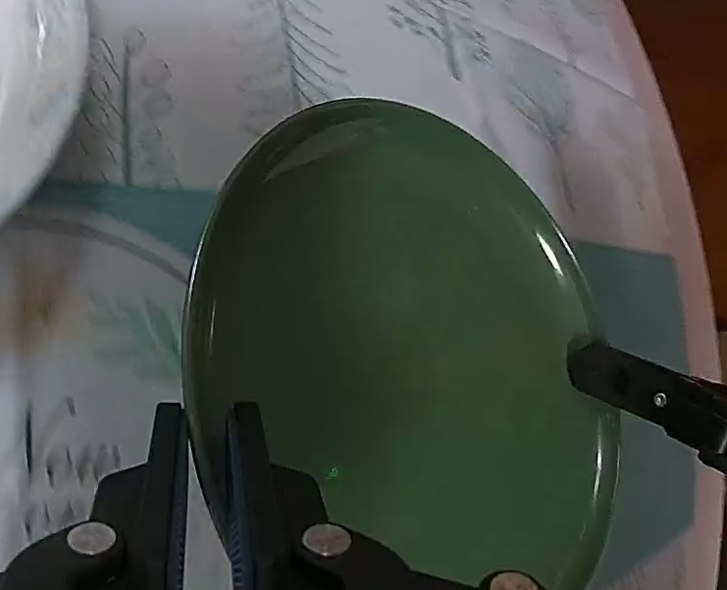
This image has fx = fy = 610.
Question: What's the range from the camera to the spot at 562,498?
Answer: 19.5 centimeters

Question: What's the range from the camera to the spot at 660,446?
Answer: 41.9 centimeters

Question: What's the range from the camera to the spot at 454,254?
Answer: 19.1 centimeters

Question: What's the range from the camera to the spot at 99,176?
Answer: 20.0 centimeters

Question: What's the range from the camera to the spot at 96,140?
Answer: 20.1 centimeters

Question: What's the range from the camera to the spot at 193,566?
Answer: 19.5 centimeters

